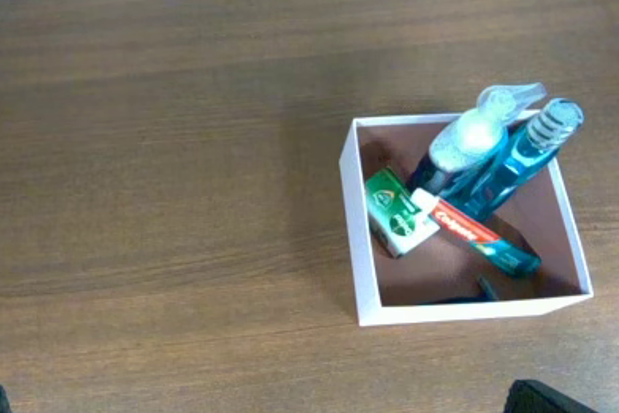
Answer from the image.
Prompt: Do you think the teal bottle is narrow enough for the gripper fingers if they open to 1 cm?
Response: no

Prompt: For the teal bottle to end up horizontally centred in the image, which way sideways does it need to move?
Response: left

